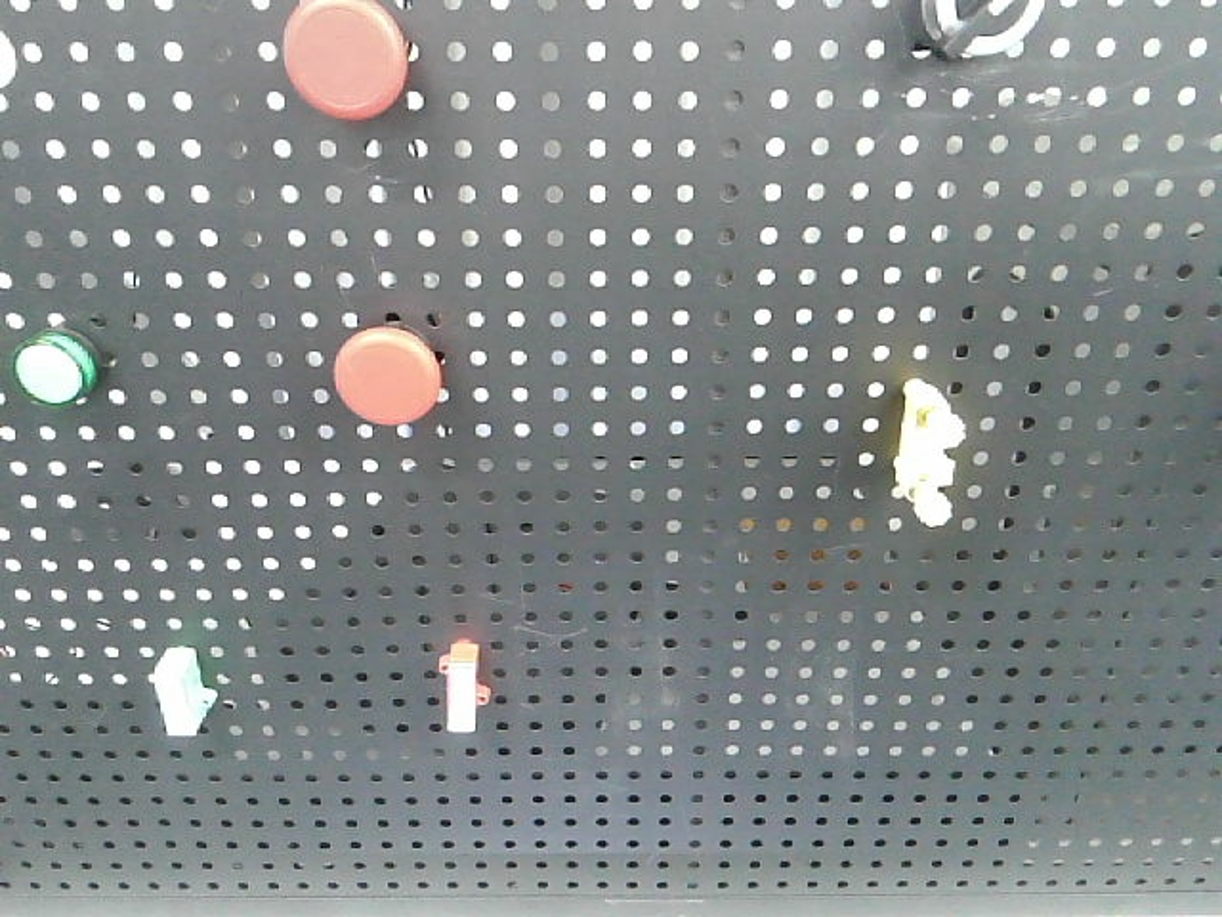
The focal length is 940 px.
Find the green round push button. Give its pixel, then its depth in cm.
(54, 367), 35.2 cm
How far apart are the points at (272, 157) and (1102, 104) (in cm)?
29.4
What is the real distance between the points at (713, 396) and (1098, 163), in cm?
16.2
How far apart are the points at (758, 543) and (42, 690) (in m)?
0.339
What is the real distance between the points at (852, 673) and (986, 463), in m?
0.116
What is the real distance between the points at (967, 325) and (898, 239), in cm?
4.7
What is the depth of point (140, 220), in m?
0.343
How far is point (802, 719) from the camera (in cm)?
45.1
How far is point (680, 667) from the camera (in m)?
0.437
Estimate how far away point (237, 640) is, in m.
0.428
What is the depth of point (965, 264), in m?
0.356
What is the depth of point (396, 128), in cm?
32.9
